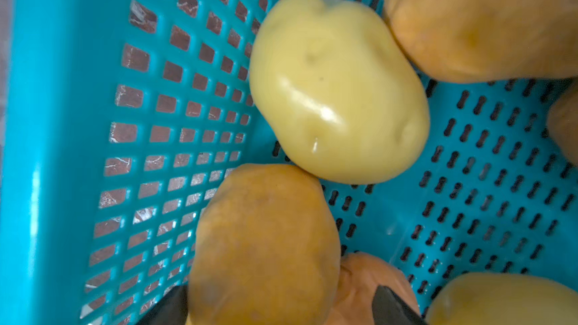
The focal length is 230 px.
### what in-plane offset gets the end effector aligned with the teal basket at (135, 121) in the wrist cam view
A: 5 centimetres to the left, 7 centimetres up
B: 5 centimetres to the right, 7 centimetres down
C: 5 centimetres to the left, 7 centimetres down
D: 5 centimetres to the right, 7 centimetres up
A

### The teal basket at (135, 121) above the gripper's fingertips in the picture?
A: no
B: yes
B

